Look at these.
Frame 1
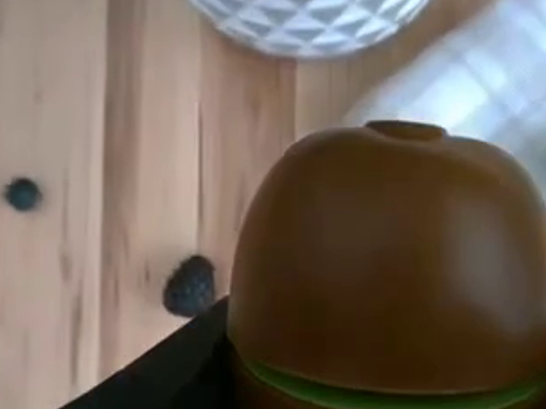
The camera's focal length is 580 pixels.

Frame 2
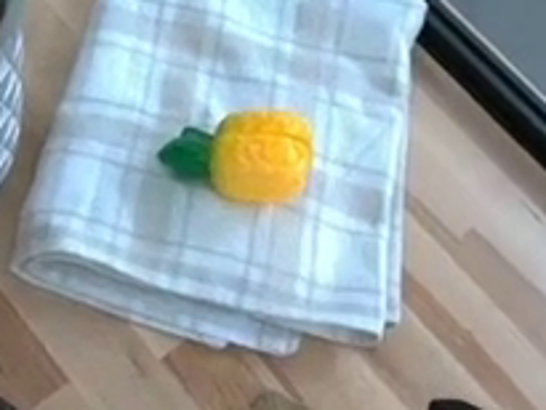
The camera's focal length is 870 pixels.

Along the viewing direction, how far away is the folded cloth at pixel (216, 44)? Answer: about 52 centimeters
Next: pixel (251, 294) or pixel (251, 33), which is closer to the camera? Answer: pixel (251, 294)
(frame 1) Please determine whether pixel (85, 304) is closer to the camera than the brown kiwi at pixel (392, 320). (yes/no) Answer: no
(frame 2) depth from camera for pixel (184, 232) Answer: about 46 centimeters
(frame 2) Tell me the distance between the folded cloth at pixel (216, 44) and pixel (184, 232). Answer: about 13 centimeters
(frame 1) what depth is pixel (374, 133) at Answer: about 9 centimeters
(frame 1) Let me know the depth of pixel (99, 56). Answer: about 28 centimeters
